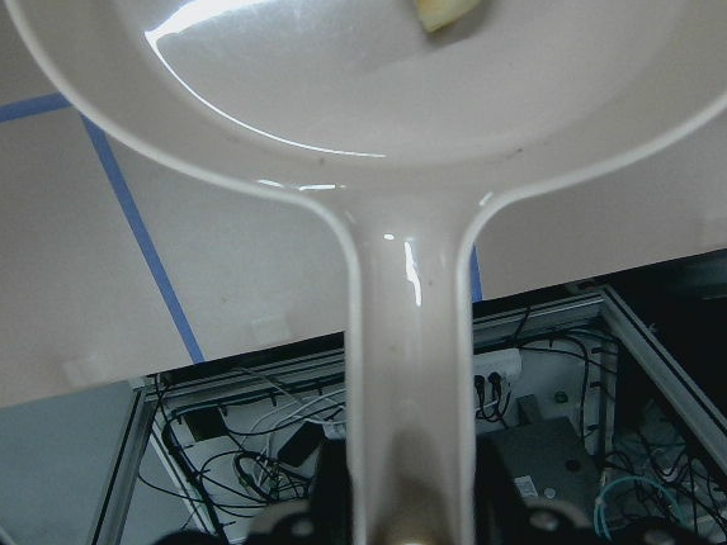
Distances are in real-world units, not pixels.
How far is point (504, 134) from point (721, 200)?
14.88 inches

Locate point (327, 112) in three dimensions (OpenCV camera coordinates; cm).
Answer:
(-1.1, -5.1, 18.6)

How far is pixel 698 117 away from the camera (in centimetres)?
14.3

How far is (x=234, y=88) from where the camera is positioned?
18.5cm

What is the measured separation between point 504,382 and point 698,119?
1.36m

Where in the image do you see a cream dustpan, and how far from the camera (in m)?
(374, 110), 0.187 m

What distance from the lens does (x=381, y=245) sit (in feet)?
0.47

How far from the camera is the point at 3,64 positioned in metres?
0.36

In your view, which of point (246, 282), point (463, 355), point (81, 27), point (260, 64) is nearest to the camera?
point (463, 355)

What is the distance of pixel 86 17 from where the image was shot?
16.5 centimetres

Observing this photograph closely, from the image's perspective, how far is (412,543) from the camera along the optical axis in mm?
131

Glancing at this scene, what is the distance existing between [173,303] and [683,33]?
0.39 metres

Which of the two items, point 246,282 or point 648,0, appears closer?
point 648,0

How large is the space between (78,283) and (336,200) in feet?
1.19

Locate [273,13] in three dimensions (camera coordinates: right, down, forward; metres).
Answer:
(-0.029, -0.084, 0.190)

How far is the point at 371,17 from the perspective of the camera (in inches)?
7.50

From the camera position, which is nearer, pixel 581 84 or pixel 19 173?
pixel 581 84

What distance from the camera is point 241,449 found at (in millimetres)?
1481
